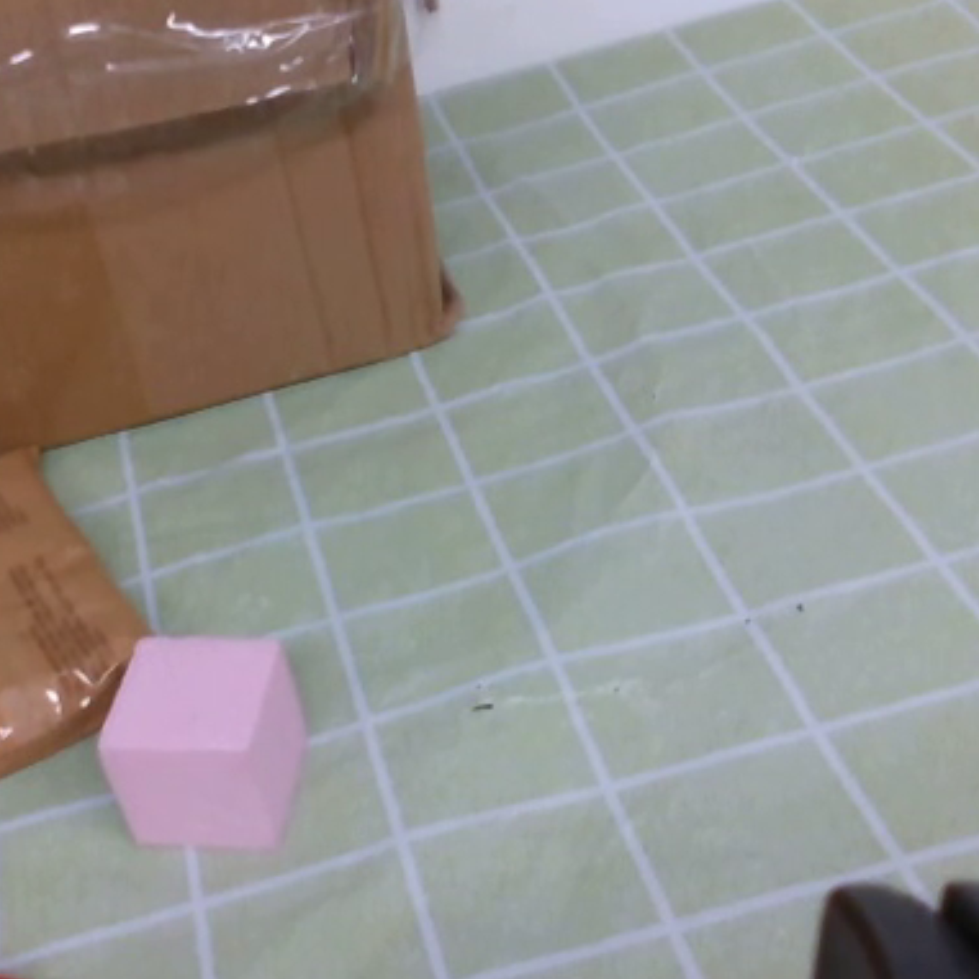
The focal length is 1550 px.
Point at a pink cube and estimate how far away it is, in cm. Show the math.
Pixel: (204, 728)
Opposite edges: (202, 638), (202, 846)
Span in the image = 846 − 638 = 208 px
Real span ≈ 5.0 cm
Depth = focal length × real span / span in the image = 1550 × 5.0 / 208 = 37.3 cm
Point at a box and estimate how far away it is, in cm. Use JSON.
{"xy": [119, 224], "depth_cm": 46.0}
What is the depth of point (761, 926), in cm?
33.1
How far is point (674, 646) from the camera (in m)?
0.392
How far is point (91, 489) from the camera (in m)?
0.494
